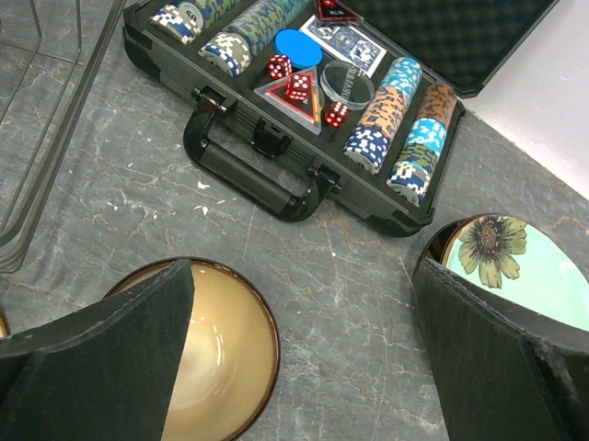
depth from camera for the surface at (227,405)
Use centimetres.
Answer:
24.4 cm
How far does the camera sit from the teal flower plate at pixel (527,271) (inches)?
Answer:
16.2 in
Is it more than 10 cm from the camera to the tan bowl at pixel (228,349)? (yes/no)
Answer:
yes
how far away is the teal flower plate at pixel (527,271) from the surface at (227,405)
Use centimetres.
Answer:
33.9 cm
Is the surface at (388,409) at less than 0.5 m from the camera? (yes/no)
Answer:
yes
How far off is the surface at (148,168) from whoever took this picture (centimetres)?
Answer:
35.6 cm
